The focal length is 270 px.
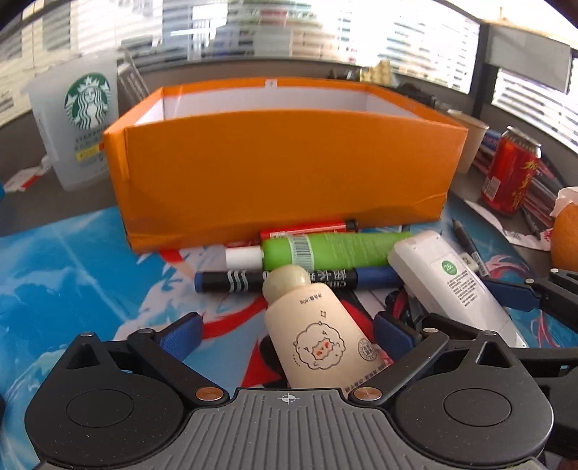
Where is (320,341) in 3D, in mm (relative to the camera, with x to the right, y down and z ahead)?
(14, 42, 118)

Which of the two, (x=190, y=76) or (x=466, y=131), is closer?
(x=466, y=131)

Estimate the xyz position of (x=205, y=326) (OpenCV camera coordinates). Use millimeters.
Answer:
(-52, 47, 155)

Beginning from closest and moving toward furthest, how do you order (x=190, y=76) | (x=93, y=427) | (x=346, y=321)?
(x=93, y=427), (x=346, y=321), (x=190, y=76)

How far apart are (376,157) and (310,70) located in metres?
0.344

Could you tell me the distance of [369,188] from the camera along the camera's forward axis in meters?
0.200

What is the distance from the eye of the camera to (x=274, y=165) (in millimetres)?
170

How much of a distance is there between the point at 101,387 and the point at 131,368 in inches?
1.21

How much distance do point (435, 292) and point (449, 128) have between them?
0.135 meters

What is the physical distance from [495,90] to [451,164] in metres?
0.523

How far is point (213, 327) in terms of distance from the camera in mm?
155

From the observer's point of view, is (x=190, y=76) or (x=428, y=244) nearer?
(x=428, y=244)

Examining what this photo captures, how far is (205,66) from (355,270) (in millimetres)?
425

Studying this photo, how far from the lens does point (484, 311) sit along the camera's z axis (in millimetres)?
139

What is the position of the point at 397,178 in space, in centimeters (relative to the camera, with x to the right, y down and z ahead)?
(8.6, -5.7, 19.9)

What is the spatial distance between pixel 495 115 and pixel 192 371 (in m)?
0.737

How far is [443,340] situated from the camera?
0.081 metres

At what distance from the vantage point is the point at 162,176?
15.8cm

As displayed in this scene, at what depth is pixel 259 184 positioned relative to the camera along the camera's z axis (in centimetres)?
17.7

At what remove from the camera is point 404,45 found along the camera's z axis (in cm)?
39.3

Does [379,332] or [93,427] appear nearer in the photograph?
[93,427]

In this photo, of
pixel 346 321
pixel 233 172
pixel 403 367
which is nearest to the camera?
pixel 403 367

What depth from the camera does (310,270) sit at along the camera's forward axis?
17.7cm
